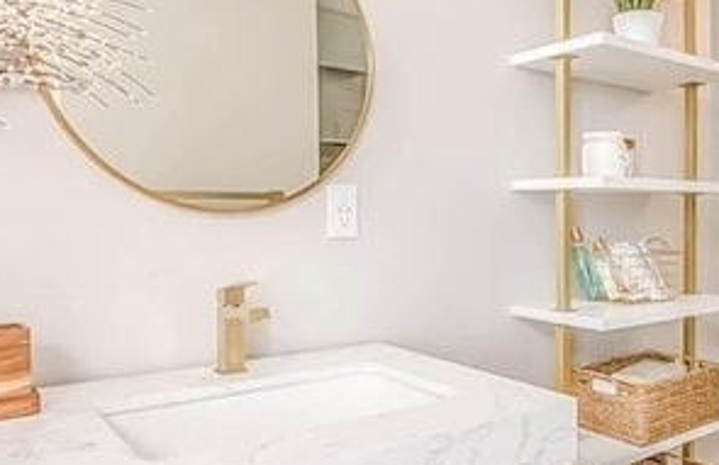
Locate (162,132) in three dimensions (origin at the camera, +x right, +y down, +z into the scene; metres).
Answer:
(-0.35, -0.18, 1.41)

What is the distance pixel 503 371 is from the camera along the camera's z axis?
181cm

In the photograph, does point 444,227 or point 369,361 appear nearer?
point 369,361

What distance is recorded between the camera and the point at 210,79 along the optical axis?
4.79 feet

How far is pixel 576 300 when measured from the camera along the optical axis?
1850 mm

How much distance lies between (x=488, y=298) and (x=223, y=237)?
703 millimetres

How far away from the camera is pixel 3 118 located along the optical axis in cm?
129

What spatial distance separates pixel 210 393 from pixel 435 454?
48 centimetres

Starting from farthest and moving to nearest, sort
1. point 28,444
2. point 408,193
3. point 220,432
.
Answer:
1. point 408,193
2. point 220,432
3. point 28,444

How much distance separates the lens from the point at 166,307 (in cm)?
140

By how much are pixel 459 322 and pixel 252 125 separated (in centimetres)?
69

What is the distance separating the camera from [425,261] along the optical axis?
169 centimetres

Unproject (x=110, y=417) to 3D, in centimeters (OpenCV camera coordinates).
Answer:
(-38, 29, 116)

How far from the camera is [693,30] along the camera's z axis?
208cm

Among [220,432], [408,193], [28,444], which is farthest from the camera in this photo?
[408,193]

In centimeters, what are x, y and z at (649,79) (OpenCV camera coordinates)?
(86, -45, 199)

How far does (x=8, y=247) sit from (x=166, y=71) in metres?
0.42

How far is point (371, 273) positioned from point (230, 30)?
0.58 metres

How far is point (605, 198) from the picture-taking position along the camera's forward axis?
2.03 m

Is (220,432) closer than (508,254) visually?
Yes

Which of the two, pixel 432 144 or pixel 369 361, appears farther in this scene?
pixel 432 144

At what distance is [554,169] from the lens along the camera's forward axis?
1.90m

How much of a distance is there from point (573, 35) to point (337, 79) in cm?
81
